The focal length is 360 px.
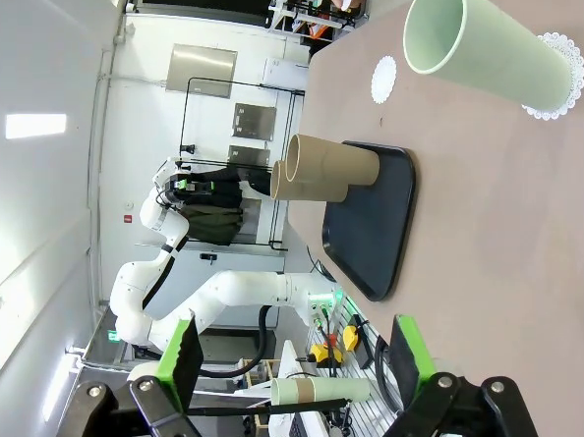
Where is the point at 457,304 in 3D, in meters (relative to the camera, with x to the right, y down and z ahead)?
(0.208, 0.107, 0.405)

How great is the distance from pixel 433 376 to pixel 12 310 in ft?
9.681

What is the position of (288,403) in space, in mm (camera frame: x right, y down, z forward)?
(-7, 438, 769)

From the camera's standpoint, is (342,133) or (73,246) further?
(73,246)

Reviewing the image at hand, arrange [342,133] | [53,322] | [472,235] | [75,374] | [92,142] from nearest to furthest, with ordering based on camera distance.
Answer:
1. [472,235]
2. [342,133]
3. [53,322]
4. [75,374]
5. [92,142]

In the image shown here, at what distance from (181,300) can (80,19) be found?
3459mm

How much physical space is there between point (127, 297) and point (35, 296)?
2222 millimetres

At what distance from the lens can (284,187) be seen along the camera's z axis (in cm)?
71.4

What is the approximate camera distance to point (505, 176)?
0.347m

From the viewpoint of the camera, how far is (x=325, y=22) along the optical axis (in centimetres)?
281.3

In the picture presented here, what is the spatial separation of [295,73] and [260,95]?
51.6 cm

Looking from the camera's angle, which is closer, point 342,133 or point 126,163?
point 342,133

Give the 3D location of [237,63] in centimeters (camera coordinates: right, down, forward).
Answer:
(-66.1, -190.6, 405.5)

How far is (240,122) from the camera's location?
13.845 feet

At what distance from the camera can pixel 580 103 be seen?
0.800ft

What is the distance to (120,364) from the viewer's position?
367.2 cm

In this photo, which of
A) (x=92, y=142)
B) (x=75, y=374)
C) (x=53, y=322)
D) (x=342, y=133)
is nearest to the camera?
(x=342, y=133)

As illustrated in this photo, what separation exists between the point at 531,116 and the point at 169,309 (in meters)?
4.531

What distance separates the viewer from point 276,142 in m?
4.370

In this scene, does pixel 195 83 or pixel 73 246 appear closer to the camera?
pixel 73 246

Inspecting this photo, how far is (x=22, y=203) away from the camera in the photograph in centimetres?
221.0

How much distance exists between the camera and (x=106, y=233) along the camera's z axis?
13.554ft

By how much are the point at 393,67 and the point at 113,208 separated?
4.250 meters
